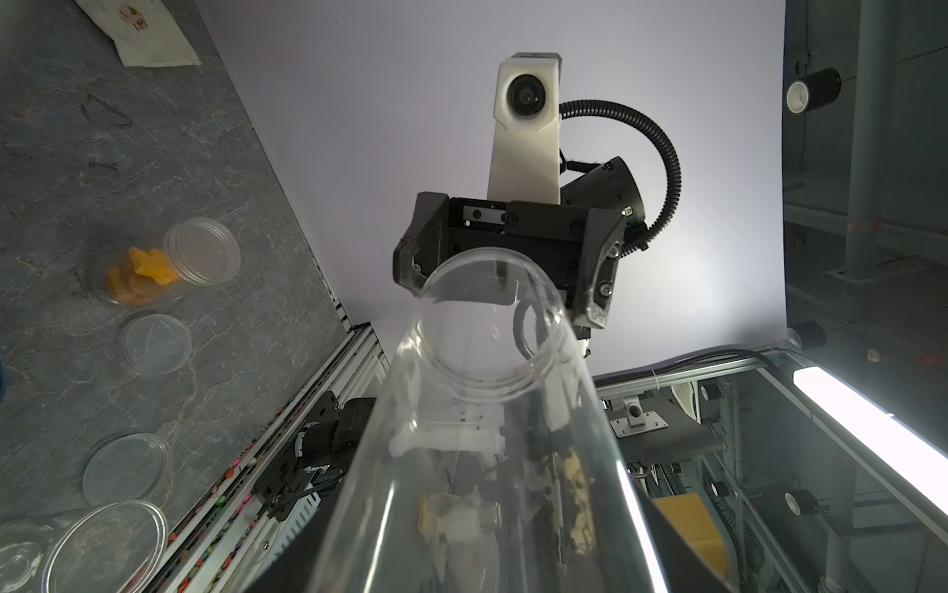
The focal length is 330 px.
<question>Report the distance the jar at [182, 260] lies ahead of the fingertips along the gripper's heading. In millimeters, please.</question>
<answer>~229 mm</answer>
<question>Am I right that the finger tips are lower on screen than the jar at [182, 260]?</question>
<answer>yes</answer>
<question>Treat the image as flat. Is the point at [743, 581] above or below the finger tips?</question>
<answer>below</answer>
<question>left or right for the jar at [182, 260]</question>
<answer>left</answer>
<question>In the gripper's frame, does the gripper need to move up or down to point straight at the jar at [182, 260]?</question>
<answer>down</answer>
